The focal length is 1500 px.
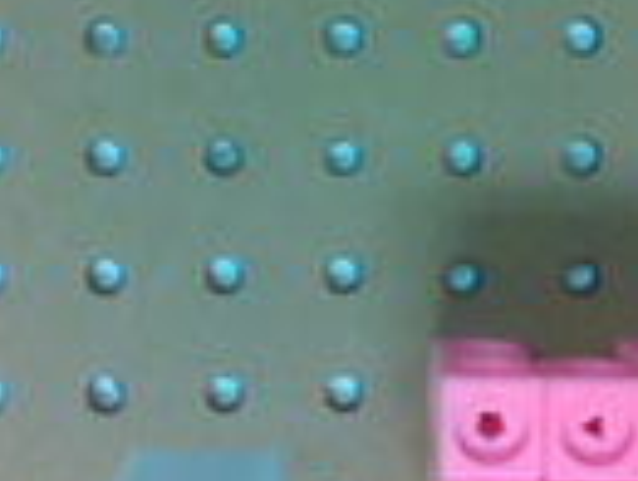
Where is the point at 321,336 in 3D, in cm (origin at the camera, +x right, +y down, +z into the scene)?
(0.1, 2.0, 31.5)

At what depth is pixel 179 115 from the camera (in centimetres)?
31.1

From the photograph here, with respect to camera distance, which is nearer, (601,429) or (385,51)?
(601,429)

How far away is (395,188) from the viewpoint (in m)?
0.31

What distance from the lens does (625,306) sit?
1.027 feet

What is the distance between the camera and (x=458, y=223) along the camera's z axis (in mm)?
312

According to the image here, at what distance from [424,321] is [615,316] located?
1.56 inches

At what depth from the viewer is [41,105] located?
1.022 ft

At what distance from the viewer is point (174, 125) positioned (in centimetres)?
31.1

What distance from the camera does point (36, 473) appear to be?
12.55 inches

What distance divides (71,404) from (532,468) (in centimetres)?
9.9

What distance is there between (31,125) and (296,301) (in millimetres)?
66

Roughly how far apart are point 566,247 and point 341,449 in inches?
2.47

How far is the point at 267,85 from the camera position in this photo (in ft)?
1.02

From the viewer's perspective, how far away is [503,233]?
31.2cm

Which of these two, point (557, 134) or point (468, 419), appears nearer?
point (468, 419)

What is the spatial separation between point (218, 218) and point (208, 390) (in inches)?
1.40

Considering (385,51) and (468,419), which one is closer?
(468,419)

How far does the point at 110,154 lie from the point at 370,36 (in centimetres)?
5.9

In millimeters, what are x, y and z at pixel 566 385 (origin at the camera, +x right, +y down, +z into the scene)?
(45, 26, 275)

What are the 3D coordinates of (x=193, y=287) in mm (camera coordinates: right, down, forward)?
(-26, 10, 314)
